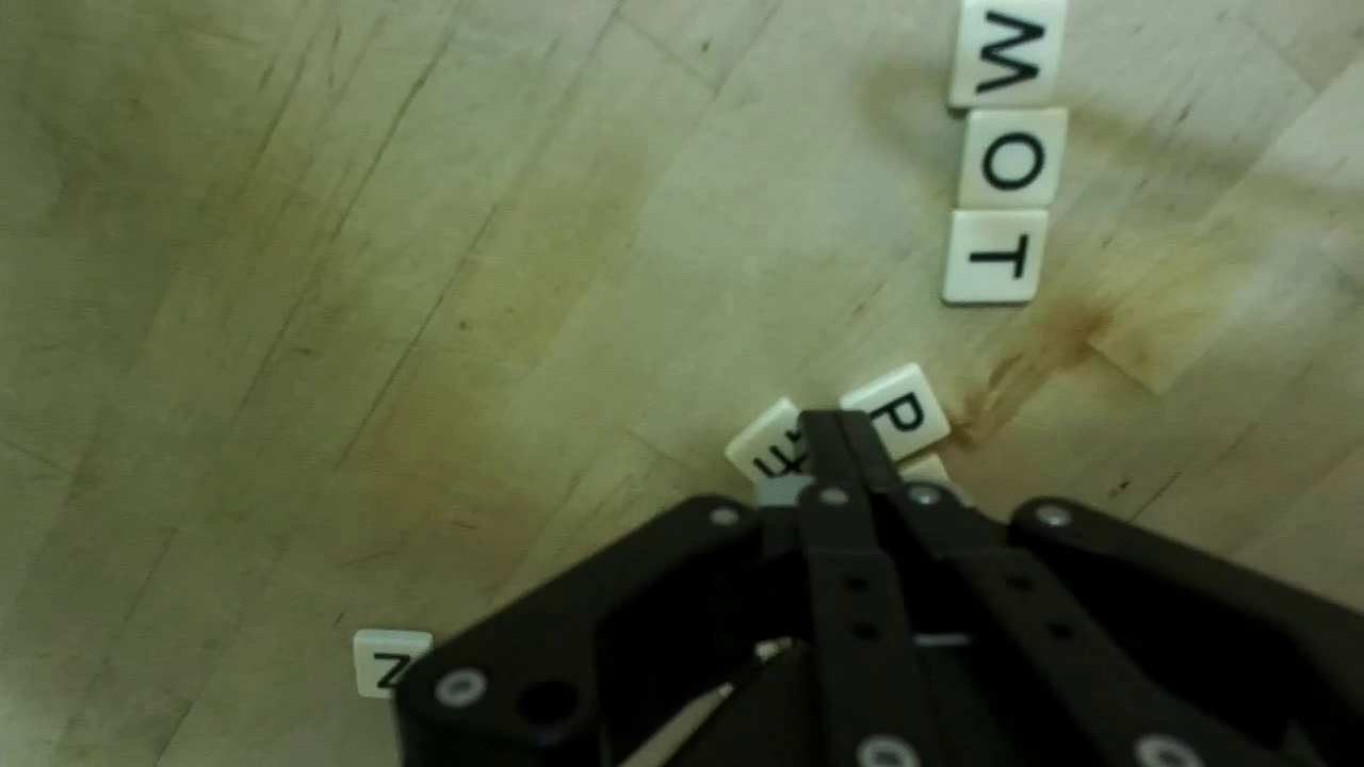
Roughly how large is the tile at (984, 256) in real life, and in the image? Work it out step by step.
True size ≈ 1.9 cm
Edges: (947, 256), (1042, 256)
Size in pixels = 1042 - 947 = 95 px
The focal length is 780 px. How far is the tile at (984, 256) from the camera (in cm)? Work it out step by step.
Distance from the camera = focal length · true size / size in pixels = 780 · 1.9 / 95 = 15.6 cm
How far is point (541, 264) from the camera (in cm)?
15.9
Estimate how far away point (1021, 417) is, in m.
0.174
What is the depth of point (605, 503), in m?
0.181
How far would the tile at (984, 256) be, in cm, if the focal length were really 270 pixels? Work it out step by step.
Distance from the camera = focal length · true size / size in pixels = 270 · 1.9 / 95 = 5.4 cm
